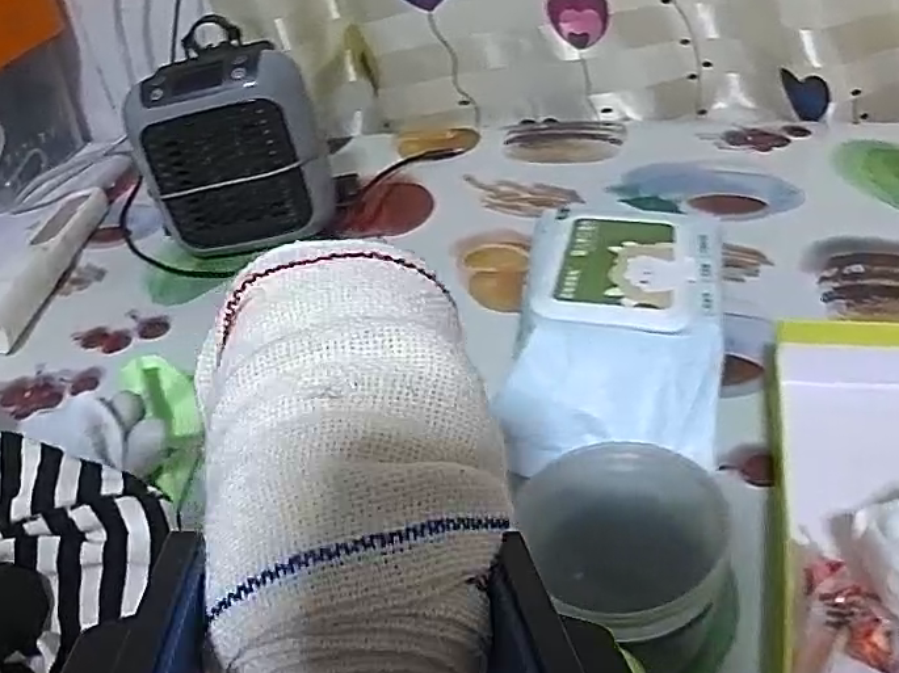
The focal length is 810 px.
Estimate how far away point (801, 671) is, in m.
0.196
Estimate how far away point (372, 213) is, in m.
0.554
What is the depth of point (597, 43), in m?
0.577
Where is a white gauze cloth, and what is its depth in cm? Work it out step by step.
Location: (352, 441)
Opposite edges: (207, 498), (506, 482)
Size in pixels = √((506 - 207)² + (498 - 482)²) = 299 px
True size ≈ 4.3 cm
Distance = focal length × true size / size in pixels = 810 × 4.3 / 299 = 11.6 cm
